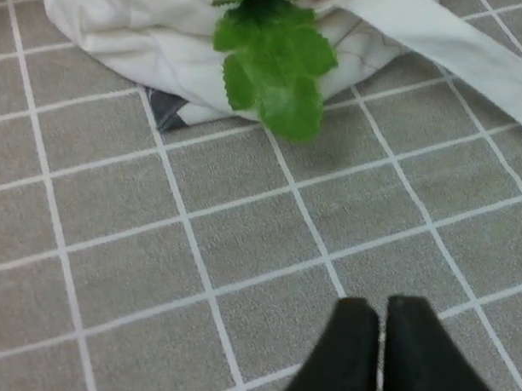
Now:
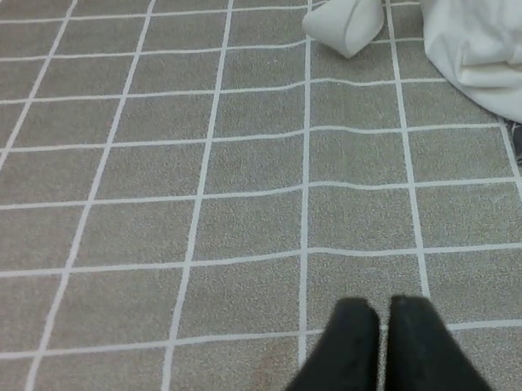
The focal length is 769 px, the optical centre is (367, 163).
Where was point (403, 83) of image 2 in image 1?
[27, 54]
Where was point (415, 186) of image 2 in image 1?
[51, 177]
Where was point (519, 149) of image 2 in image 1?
[158, 116]
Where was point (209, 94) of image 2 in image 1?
out of view
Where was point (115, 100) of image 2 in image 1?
out of view
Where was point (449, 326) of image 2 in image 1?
[99, 327]
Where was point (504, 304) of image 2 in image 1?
[153, 289]
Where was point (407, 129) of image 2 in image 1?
[36, 110]
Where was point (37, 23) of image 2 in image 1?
out of view
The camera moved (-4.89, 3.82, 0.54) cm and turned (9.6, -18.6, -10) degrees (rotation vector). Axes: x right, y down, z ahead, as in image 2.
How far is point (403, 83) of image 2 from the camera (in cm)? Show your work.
Same point in image 1: (27, 54)
Lens distortion: small
Corrected for the turn = (27, 54) rotated by (-9.6, 18.6, 10) degrees = (309, 156)
Disparity in x = 309 - 403 = -94 px
Pixels from centre = 309 - 367 = -58 px
Depth = (focal length * move right - pixels from centre * move ahead) / disparity = (769 * (-4.89) - (-58) * 0.54) / (-94) = (-3760.41 - (-31.32)) / (-94) = -3729.09 / (-94) = 39.7 cm
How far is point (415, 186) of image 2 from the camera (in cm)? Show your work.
Same point in image 1: (51, 177)
Lens distortion: small
Corrected for the turn = (51, 177) rotated by (-9.6, 18.6, 10) degrees = (305, 271)
Disparity in x = 305 - 415 = -110 px
Pixels from centre = 305 - 367 = -62 px
Depth = (focal length * move right - pixels from centre * move ahead) / disparity = (769 * (-4.89) - (-62) * 0.54) / (-110) = (-3760.41 - (-33.48)) / (-110) = -3726.93 / (-110) = 33.9 cm
